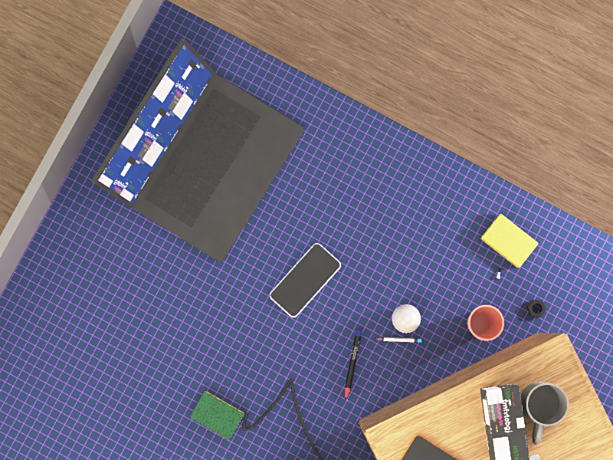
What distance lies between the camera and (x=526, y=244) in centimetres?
275.0

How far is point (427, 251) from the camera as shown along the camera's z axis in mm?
2778

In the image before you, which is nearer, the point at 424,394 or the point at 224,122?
the point at 424,394

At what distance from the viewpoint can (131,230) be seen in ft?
9.121

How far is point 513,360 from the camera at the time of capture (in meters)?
2.468

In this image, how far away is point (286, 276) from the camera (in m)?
2.766

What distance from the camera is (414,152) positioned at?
2.793 m

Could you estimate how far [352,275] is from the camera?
2.774m

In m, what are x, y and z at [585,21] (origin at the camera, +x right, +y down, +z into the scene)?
(0.752, -0.561, 3.717)

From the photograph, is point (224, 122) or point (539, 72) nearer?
point (224, 122)

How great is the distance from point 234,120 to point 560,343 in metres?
0.800

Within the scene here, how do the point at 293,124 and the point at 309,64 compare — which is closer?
the point at 293,124

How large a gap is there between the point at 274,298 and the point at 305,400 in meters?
0.213

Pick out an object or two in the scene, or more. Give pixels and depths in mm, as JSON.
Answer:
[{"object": "pencil", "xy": [400, 340], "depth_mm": 2758}, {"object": "mug", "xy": [543, 406], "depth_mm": 2458}]

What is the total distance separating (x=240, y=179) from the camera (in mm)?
2776

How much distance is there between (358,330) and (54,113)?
1.327 m

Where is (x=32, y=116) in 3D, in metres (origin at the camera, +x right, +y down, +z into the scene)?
(-0.735, -0.305, 3.695)

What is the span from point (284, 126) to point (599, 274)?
2.302ft
